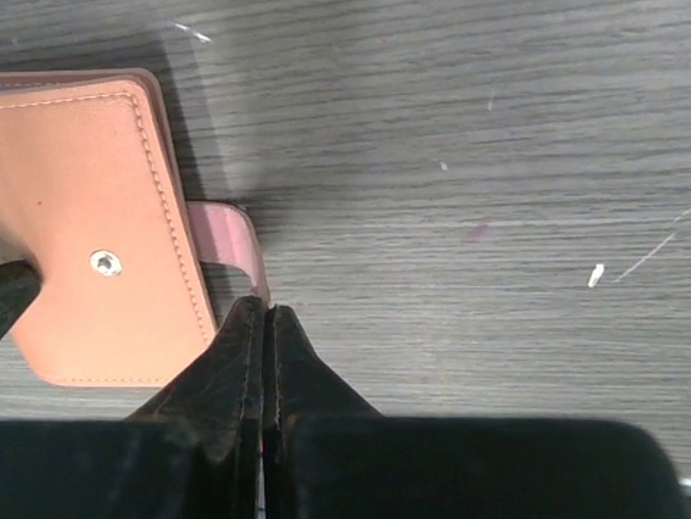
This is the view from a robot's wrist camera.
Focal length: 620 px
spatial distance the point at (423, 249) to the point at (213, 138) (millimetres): 66
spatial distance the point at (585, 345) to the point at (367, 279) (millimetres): 69
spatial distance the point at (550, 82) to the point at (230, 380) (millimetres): 99
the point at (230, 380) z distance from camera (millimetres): 94
